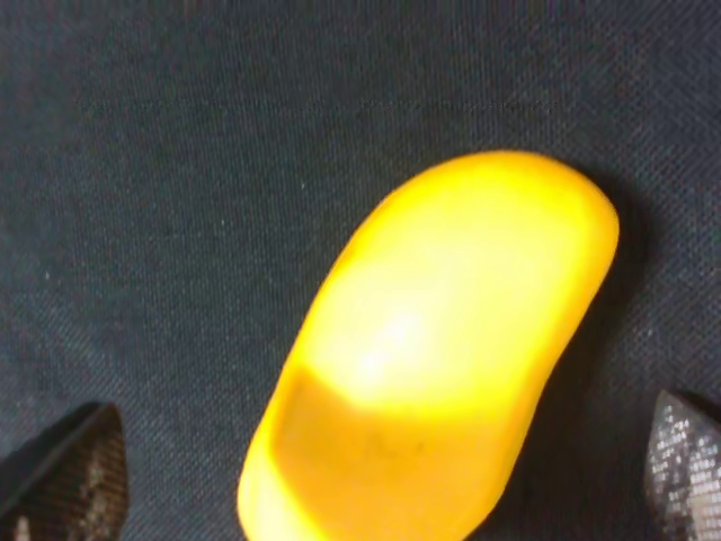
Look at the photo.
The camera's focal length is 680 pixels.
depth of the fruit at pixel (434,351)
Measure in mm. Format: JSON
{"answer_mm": 144}
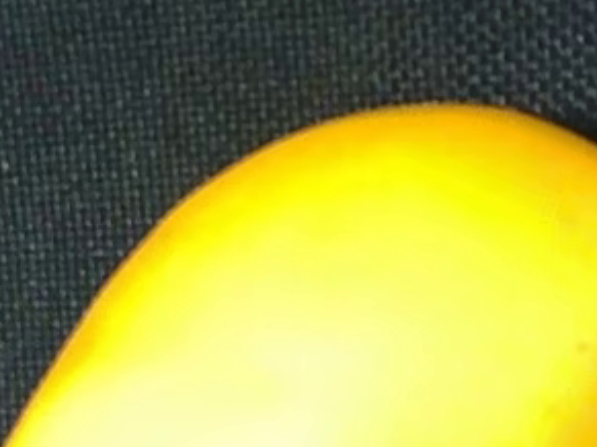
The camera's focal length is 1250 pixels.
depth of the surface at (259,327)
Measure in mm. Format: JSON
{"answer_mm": 112}
